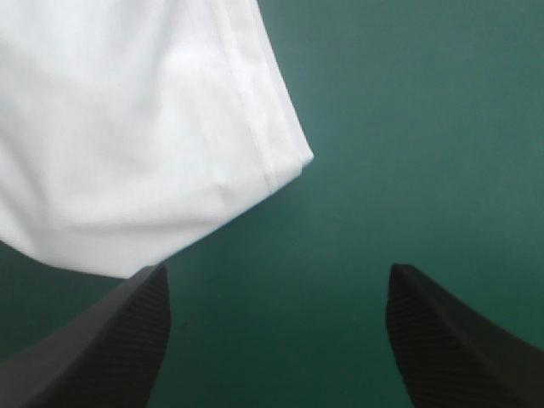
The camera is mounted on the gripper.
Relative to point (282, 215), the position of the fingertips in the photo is lower.
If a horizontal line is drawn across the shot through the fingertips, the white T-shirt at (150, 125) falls above it.
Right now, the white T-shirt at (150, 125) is 138 mm from the gripper tips.
